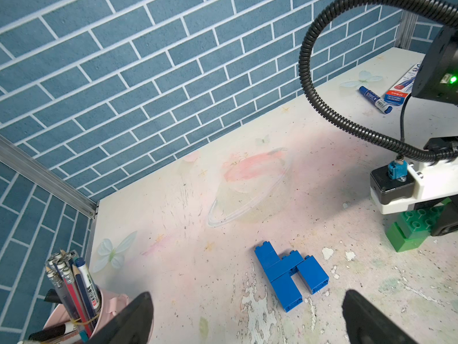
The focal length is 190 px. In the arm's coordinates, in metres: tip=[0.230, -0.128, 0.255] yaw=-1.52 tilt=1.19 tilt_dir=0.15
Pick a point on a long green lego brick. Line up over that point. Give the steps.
Long green lego brick: pixel (402, 244)
Spot straight below the gripper: (288, 338)
Gap right in the image ≈ 0.184 m
Gap up in the image ≈ 0.098 m
Image right, in the arm's axes = (cos(yaw), sin(yaw)) = (cos(-1.52), sin(-1.52)) = (0.051, -0.999)
Image up, in the arm's axes = (-sin(yaw), cos(yaw)) = (0.999, 0.051)
Move = gap right · image right + gap up · image up = 0.184 · (0.051, -0.999) + 0.098 · (0.999, 0.051) = (0.107, -0.179) m
Goal = tip + move = (0.230, -0.128) + (0.107, -0.179) = (0.337, -0.307) m
Length of the move = √(0.107² + (-0.179)²) = 0.209 m
Lined up before the move (within 0.02 m)? 0.209 ≥ 0.02, so no
